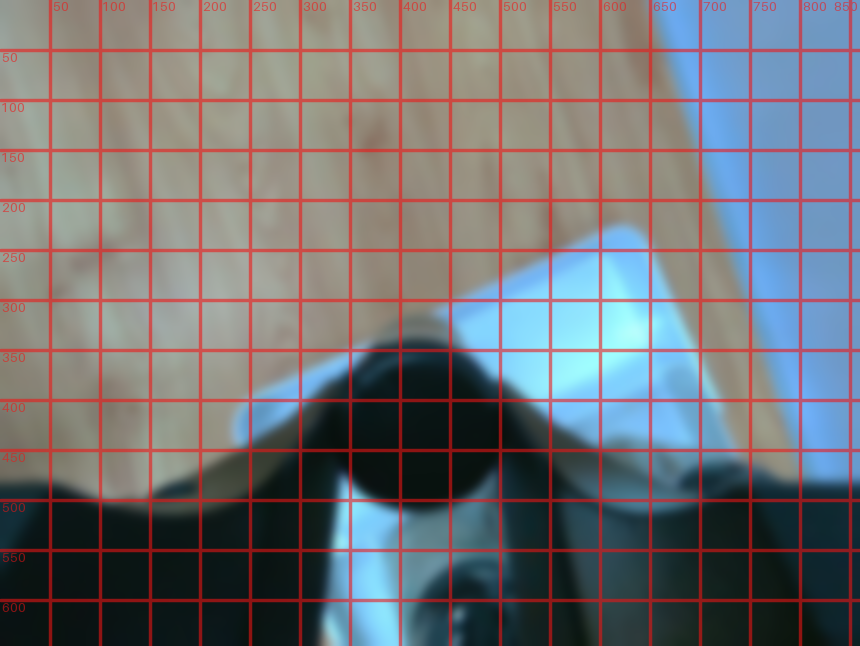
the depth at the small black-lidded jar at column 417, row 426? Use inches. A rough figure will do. 5 in
